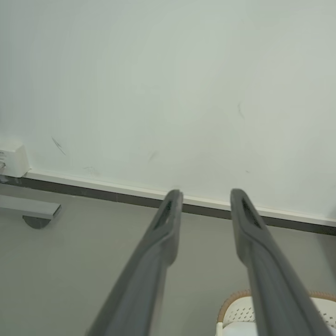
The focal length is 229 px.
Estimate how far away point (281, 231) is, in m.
0.79
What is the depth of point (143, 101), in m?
0.57
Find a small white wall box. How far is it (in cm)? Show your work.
Position in the image: (4, 157)
Edges: (2, 139), (11, 176)
Apparent size = √((11 - 2)² + (176 - 139)²) = 38 px
True size ≈ 10.8 cm
Distance = focal length × true size / apparent size = 229 × 10.8 / 38 = 65.1 cm
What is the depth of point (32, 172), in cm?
69.2
